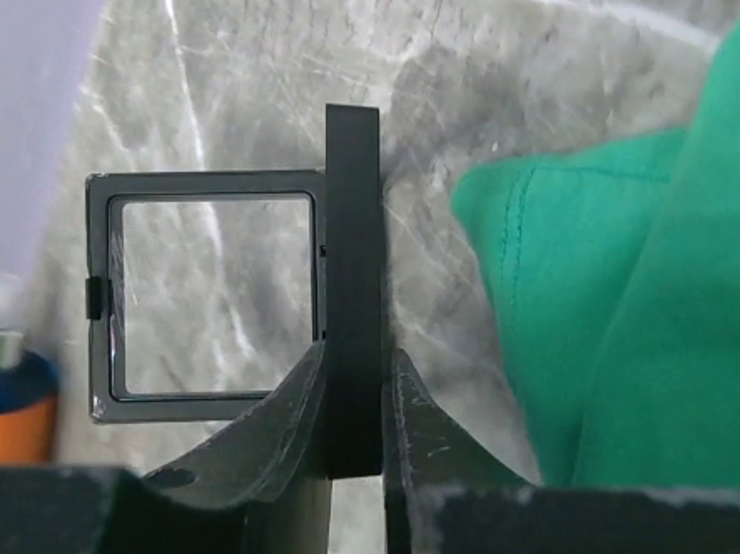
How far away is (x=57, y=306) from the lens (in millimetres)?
326

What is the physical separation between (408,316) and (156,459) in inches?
5.89

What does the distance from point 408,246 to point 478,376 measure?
0.041m

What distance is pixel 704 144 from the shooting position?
10.4cm

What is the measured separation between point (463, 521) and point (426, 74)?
0.157m

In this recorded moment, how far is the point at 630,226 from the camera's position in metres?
0.125

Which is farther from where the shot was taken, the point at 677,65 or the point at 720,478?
the point at 677,65

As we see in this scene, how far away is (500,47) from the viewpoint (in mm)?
160

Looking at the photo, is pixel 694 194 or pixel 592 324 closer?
pixel 694 194

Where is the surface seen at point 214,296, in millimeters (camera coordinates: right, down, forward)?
(-57, 7, 241)

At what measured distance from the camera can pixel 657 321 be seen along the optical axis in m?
0.109

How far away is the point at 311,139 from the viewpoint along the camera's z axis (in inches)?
8.04

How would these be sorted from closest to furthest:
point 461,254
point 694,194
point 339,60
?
point 694,194
point 461,254
point 339,60

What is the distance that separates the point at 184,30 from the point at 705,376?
216 millimetres

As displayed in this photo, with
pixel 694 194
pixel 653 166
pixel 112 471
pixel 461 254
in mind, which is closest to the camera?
pixel 112 471

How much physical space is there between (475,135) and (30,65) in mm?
227

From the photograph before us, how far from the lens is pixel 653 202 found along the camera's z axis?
0.123m

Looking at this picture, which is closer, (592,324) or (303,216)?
(592,324)

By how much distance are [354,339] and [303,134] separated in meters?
0.097

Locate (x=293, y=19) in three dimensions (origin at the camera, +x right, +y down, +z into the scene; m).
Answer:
(-0.024, -0.081, 0.207)

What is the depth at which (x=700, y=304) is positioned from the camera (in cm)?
10.4

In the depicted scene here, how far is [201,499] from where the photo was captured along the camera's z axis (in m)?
0.067

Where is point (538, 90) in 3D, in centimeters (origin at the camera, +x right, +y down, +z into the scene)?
(4.0, -4.4, 15.4)
